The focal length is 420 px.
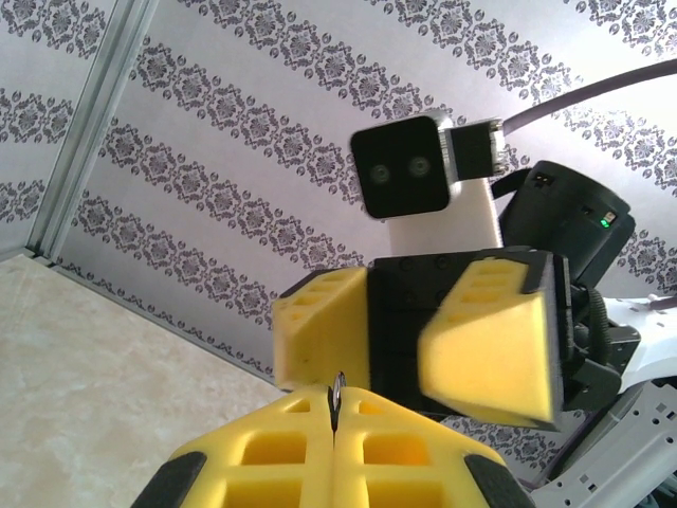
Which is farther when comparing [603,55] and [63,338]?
[603,55]

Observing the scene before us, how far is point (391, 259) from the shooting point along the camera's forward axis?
0.191 metres

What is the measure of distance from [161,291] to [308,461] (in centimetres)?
73.5

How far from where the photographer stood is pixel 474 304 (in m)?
0.116

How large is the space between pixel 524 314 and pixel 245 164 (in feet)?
2.018

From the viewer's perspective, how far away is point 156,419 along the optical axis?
1.609 feet

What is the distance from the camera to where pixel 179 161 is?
26.50 inches

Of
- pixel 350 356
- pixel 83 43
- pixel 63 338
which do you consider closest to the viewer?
pixel 350 356

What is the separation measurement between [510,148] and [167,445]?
62.9 cm

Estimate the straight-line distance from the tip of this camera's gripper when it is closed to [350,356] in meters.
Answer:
0.063

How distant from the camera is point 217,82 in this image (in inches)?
25.15

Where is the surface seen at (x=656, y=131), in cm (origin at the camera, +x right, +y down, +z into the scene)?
(50.1, -19.4, 63.4)

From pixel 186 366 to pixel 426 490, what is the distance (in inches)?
23.58

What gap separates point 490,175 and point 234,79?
565 mm

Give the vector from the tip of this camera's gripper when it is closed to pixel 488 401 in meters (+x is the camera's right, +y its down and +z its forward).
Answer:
(0.038, 0.002, 0.010)

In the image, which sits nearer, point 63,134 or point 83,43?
point 83,43

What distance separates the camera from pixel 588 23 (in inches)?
23.50

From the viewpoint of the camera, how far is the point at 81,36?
1.846 feet

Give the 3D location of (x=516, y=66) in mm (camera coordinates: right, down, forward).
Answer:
(277, -286, 615)

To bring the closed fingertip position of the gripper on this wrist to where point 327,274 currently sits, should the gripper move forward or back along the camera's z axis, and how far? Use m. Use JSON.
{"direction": "forward", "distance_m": 0.085}

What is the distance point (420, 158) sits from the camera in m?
0.179

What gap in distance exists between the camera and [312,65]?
627 millimetres

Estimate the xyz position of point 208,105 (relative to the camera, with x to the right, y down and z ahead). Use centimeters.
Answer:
(-19.2, -23.8, 64.8)

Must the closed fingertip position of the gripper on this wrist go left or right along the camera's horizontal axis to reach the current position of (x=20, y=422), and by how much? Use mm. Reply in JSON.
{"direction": "left", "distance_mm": 304}

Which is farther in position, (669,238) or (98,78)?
(669,238)

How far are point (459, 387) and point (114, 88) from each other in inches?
27.83

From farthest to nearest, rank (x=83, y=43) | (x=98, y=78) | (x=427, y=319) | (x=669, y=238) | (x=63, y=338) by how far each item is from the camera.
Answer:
(x=669, y=238) → (x=98, y=78) → (x=83, y=43) → (x=63, y=338) → (x=427, y=319)
